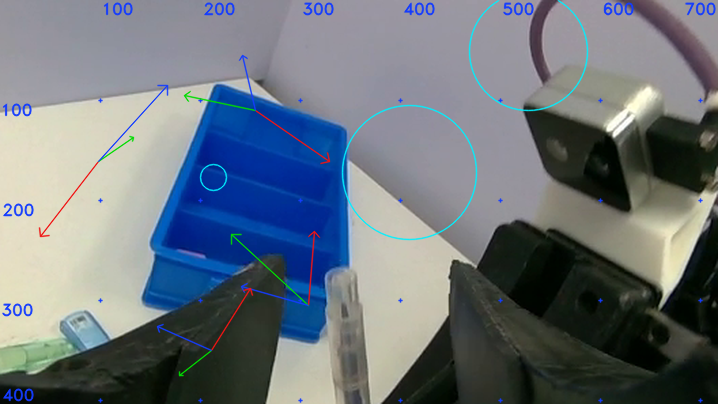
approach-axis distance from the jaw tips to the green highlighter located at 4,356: 0.096 meters
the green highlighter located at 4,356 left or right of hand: Left
